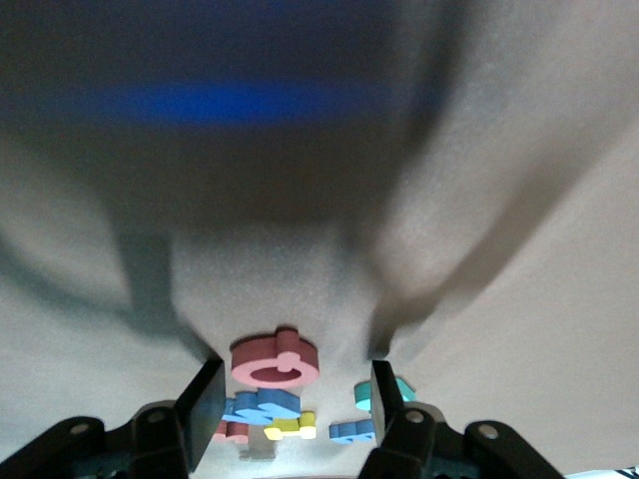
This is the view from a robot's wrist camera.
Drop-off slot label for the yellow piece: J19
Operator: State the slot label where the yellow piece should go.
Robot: Slot J19
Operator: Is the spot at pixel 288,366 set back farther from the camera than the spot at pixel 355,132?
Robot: Yes
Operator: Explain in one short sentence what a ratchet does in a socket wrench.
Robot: It lets the handle swing back freely while turning the fastener in only one direction.
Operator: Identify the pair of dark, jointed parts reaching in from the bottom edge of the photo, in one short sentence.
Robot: They are the fingers of the gripper.
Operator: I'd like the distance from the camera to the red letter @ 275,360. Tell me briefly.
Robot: Looking through the camera, the red letter @ 275,360 is about 13.1 cm away.
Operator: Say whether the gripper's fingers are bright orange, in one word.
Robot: No
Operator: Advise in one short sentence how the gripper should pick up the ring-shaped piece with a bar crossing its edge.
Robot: Close the fingers gently on opposite outer sides of the piece, then lift it straight up.
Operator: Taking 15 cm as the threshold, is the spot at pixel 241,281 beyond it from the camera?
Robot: No
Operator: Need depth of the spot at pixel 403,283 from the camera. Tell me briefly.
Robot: Looking through the camera, the spot at pixel 403,283 is about 10.9 cm away.
